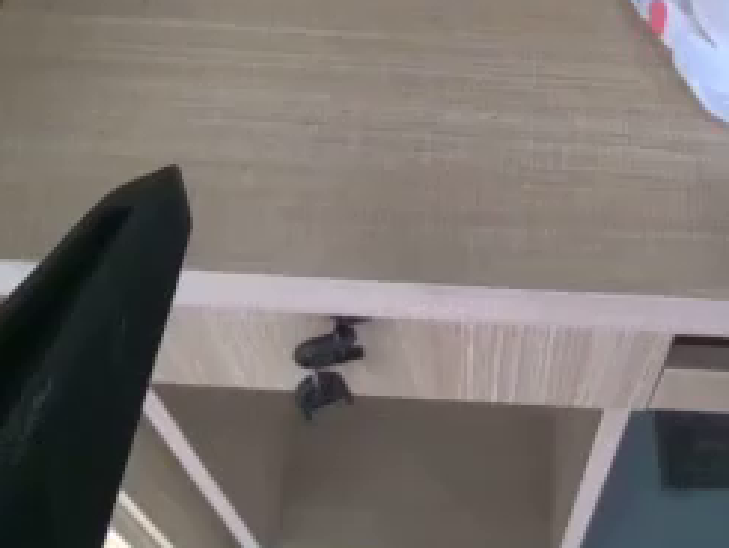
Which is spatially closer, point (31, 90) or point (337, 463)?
point (31, 90)

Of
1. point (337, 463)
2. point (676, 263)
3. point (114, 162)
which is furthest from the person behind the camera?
point (337, 463)

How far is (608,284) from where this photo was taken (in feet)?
1.225

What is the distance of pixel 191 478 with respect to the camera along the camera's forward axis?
2.580 feet

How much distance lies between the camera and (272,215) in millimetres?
402

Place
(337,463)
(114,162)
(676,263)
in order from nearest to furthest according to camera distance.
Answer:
(676,263) < (114,162) < (337,463)

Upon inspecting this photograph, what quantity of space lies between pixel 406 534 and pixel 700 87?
0.602 m

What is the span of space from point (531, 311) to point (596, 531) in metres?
0.719

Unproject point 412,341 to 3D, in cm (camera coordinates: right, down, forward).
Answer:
(2.4, 3.2, 45.0)

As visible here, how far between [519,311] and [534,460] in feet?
1.902

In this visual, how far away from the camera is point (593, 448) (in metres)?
0.617

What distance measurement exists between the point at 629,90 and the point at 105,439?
36.1 cm

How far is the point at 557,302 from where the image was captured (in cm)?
37.7

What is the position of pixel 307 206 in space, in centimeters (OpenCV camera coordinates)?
(-2.1, -2.6, 40.2)

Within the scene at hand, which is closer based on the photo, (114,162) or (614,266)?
(614,266)

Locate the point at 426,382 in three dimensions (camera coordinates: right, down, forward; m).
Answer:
(0.034, 0.056, 0.494)

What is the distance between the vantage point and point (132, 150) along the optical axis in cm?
42.4

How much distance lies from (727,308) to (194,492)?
542 mm

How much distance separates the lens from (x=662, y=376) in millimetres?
468

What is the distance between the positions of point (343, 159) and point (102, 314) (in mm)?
312

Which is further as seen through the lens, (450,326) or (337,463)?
(337,463)

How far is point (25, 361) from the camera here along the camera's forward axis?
10.1 cm

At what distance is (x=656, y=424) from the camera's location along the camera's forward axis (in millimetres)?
1078
